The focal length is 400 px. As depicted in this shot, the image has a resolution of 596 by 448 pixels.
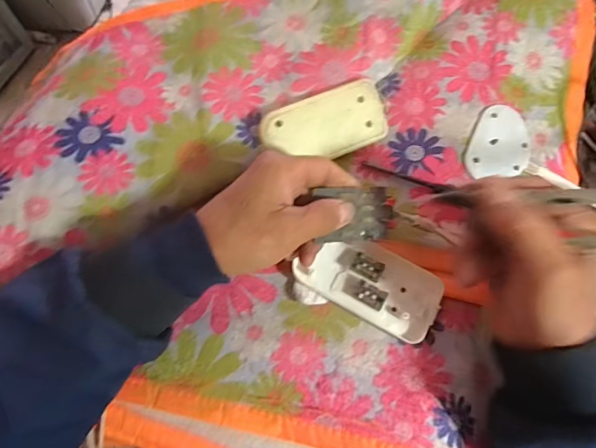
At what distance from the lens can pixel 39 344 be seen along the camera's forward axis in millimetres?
232

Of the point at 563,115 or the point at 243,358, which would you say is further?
the point at 563,115

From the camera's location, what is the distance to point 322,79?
0.368m

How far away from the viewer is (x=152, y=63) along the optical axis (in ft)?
1.206

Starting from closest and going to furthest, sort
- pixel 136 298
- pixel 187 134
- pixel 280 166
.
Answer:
pixel 136 298 < pixel 280 166 < pixel 187 134

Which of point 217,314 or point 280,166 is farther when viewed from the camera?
point 217,314

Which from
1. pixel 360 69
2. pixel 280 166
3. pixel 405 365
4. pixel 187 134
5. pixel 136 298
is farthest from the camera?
pixel 360 69

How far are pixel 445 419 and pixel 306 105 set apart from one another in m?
0.272

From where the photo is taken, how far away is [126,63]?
14.41 inches

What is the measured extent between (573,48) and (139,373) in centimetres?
50.5

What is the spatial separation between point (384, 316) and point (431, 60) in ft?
0.840

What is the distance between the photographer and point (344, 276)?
1.084ft

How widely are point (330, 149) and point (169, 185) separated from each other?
0.458 ft

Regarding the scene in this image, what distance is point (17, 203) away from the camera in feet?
0.972

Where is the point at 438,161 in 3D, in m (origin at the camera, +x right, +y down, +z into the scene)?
(0.128, -0.057, 0.364)

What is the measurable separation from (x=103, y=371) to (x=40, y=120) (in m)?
0.221

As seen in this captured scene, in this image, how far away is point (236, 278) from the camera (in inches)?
13.14

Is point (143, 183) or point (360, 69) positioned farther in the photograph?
point (360, 69)

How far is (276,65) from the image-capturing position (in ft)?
1.224

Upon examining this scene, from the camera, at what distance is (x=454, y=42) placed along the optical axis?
0.401m

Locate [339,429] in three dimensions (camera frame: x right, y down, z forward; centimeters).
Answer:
(3.0, 14.8, 29.0)

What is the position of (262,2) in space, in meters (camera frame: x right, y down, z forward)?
(-0.034, -0.213, 0.385)

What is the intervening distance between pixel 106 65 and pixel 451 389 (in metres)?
0.402
